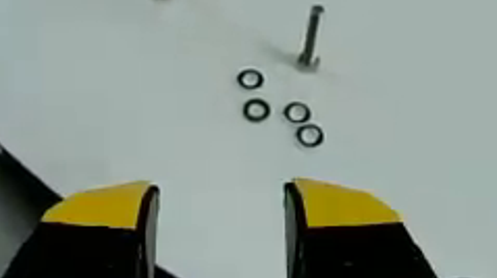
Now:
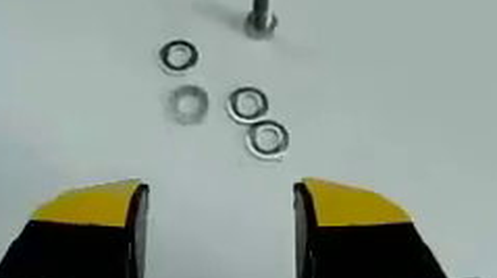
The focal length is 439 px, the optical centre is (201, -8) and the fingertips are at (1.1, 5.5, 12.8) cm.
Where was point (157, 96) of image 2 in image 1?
[232, 105]
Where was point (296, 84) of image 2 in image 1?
[331, 102]
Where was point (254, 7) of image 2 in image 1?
[305, 49]
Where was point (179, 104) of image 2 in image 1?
[249, 110]
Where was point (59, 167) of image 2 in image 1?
[151, 157]
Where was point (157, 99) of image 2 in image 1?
[233, 106]
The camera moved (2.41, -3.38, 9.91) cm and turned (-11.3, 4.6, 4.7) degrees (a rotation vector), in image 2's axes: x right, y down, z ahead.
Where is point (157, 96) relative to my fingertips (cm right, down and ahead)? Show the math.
Match in image 1: (232, 105)
Lens distortion: small
Without the rotation = (232, 105) rotated by (11.3, -4.6, -4.7) degrees = (202, 15)
Shift in y = 15 - 96 = -81 px
Pixels from centre = 15 - (-8) = 23 px
Depth = (focal length * move down - pixels from centre * move ahead) / shift = (439 * (-3.38) - 23 * 9.91) / (-81) = (-1483.82 - 227.93) / (-81) = -1711.75 / (-81) = 21.1 cm
Right of the camera: about -2.2 cm
Down from the camera: about 5.2 cm
Offset = (right, down, depth) - fingertips = (-2.2, 5.2, 21.1) - (1.1, 5.5, 12.8) = (-3.3, -0.3, 8.3) cm
Would closing now pinch that exact spot? no
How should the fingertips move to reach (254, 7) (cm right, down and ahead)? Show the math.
Match in image 1: (305, 49)
Lens distortion: small
Without the rotation = (305, 49) rotated by (11.3, -4.6, -4.7) degrees = (269, -45)
Shift in y = -45 - 7 = -52 px
Pixels from centre = -45 - (-8) = -37 px
Depth = (focal length * move down - pixels from centre * move ahead) / shift = (439 * (-3.38) - (-37) * 9.91) / (-52) = (-1483.82 - (-366.67)) / (-52) = -1117.15 / (-52) = 21.5 cm
Right of the camera = (x - centre x) * depth / focal length = (254 - 201) * 21.5 / 439 = 2.6 cm
Down from the camera = (y - centre y) * depth / focal length = (7 - (-8)) * 21.5 / 439 = 0.7 cm
Offset = (right, down, depth) - fingertips = (2.6, 0.7, 21.5) - (1.1, 5.5, 12.8) = (1.5, -4.8, 8.7) cm
Would closing now pinch that exact spot? no
